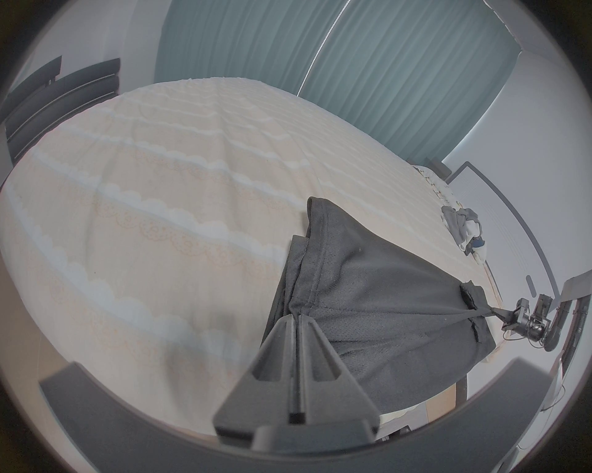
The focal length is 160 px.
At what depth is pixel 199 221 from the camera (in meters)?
0.12

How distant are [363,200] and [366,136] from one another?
3.044 ft

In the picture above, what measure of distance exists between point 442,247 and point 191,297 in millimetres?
559

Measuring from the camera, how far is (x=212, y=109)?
24.9 cm

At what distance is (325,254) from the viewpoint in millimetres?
131

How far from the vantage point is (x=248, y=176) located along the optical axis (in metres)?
0.17

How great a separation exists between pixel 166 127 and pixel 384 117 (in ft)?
5.55

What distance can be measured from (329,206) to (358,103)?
157.1 centimetres

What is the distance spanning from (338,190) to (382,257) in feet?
0.41

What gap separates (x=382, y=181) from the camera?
1.279ft

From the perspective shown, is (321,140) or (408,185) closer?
(321,140)

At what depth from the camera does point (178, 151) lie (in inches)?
5.89

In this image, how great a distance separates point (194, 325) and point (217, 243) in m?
0.06

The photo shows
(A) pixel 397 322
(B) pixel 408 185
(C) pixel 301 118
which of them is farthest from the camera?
(B) pixel 408 185

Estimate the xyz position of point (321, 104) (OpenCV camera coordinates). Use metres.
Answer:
(0.236, -1.178, 1.161)

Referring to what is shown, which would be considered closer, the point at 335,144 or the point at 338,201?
the point at 338,201

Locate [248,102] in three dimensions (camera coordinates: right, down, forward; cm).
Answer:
(-12.8, -37.4, 35.1)

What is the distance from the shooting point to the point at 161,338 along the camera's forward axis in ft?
0.22

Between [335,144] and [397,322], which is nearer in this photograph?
[397,322]

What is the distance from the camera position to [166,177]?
0.12m

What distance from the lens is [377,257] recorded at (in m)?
0.17

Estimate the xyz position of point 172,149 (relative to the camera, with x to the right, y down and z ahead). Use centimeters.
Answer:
(-14.7, -10.6, 14.8)

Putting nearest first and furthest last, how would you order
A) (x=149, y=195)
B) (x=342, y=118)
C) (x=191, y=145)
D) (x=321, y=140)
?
(x=149, y=195) → (x=191, y=145) → (x=321, y=140) → (x=342, y=118)
